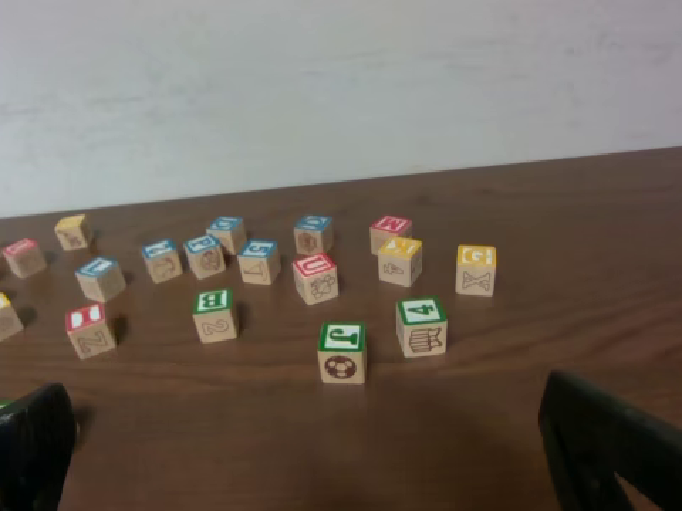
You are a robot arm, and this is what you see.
- Give an estimate of the distance between the spot at 196,108 and the spot at 30,356. Use millimeters. A rough figure will do. Just the number.
= 346
- Estimate the real-world distance between the spot at 46,382 and the spot at 178,139. Use millimeters. A rough figure will do. Just the number.
= 351
- does the spot at 368,483 sit closer to the lens than the spot at 30,356 does
= Yes.
- Give me the range from the camera to the spot at 476,395. Use millimeters. A rough figure will do. Just the number.
= 308
- Camera-to-spot at 380,247 range (millimeters)? A rough figure will do. Just the number.
= 449
- what depth is the spot at 196,108 at
Use millimeters. A rough figure will do. Just the number.
= 564
- how far the spot at 368,483 from the spot at 476,395
Use millimeters. A rough figure will do. Just the number.
= 94
- closer one? the spot at 178,139 / the spot at 46,382
= spot at 46,382
